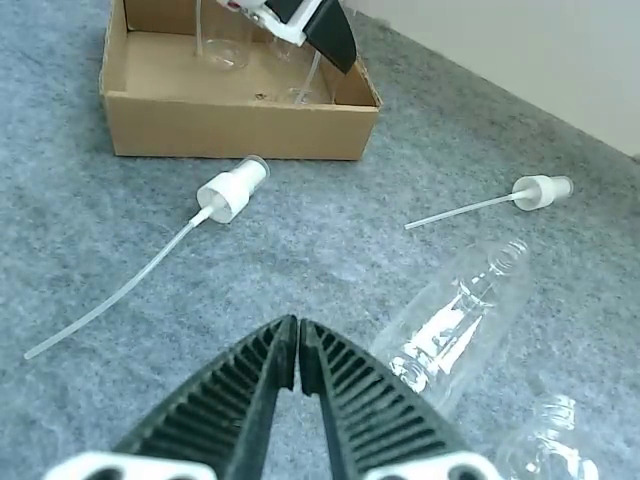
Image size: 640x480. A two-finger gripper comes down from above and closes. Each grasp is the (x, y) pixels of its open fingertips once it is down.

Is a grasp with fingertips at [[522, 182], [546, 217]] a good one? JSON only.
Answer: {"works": true}

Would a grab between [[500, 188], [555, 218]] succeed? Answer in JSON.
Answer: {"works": true}

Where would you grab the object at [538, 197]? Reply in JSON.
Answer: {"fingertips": [[483, 202], [579, 196]]}

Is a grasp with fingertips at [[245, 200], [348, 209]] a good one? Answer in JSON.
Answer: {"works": false, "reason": "finger_hits_object"}

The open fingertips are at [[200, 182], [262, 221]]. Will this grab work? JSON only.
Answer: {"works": true}

